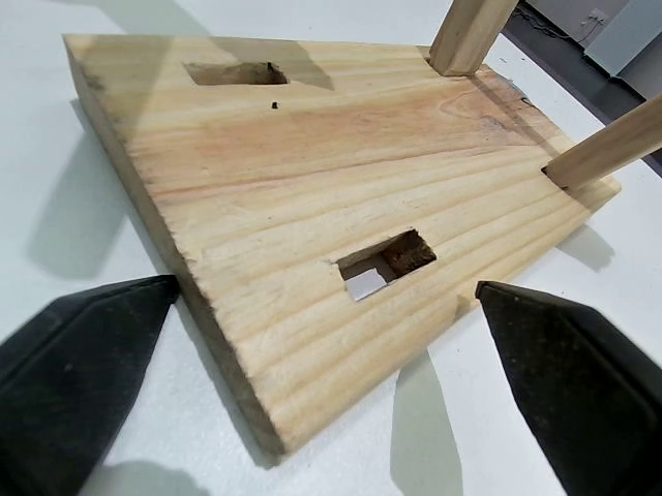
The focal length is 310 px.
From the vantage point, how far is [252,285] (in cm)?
8.5

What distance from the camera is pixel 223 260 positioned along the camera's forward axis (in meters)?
0.09

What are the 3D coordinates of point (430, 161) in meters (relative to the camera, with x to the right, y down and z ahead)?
(0.043, -0.044, 0.134)

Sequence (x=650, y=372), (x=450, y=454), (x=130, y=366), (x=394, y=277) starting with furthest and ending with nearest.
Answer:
(x=394, y=277) → (x=450, y=454) → (x=130, y=366) → (x=650, y=372)

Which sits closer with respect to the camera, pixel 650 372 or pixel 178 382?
pixel 650 372

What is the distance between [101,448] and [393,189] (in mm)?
111

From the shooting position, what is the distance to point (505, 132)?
17.7 centimetres

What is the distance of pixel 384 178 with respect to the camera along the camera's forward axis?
0.385 ft

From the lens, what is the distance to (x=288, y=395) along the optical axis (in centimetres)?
7.4

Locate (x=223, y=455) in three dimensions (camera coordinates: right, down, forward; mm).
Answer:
(-27, 48, 80)

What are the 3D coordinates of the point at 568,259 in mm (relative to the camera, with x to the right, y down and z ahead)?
(134, -3, 176)

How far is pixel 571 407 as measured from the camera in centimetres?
6.2

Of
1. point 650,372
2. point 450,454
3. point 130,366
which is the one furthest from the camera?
point 450,454

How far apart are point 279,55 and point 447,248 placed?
0.381 ft

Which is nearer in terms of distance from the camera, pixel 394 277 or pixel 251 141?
pixel 251 141

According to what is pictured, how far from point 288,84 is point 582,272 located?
18.2 centimetres

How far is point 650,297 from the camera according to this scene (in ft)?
0.59

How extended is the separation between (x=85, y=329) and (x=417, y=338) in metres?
0.08

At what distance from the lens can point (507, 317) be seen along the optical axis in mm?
82

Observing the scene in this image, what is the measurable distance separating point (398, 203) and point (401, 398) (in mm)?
68

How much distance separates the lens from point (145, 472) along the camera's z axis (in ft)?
0.24

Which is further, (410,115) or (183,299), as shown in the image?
(410,115)
